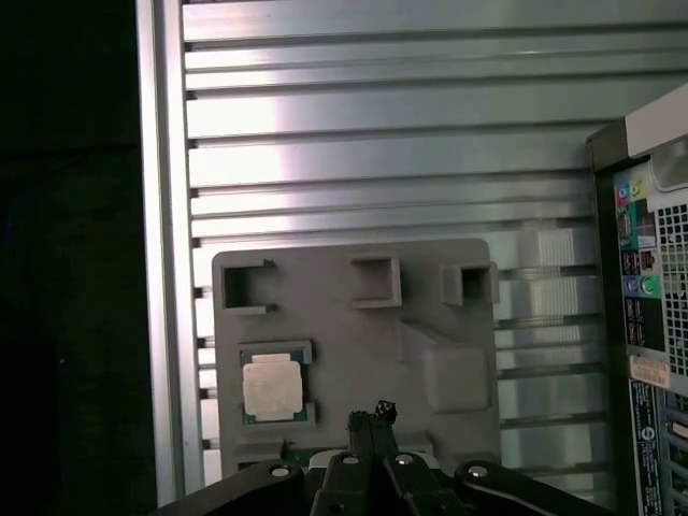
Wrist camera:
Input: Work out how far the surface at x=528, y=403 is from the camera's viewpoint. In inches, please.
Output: Depth: 13.4 in.
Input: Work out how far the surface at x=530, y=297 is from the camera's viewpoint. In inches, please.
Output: Depth: 13.5 in.
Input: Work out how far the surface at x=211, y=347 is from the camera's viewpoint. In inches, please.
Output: Depth: 13.3 in.
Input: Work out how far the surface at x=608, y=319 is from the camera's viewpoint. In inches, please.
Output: Depth: 12.8 in.
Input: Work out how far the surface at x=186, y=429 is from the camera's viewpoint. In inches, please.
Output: Depth: 13.1 in.
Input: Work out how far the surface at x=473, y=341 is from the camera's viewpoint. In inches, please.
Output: Depth: 13.2 in.
